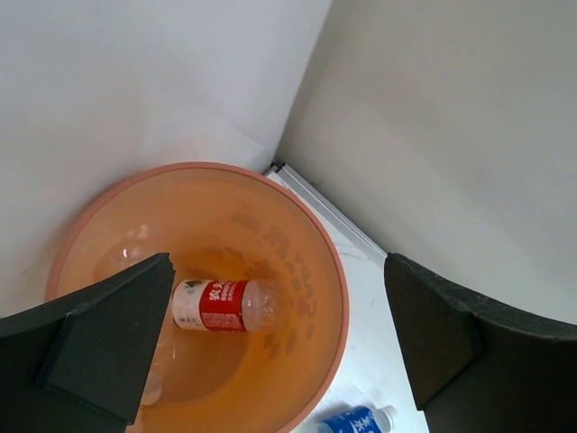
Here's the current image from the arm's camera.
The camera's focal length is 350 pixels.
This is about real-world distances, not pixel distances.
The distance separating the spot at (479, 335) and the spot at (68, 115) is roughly 0.23 m.
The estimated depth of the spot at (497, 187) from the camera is 0.50 m.
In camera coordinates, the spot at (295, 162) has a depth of 0.72 m.
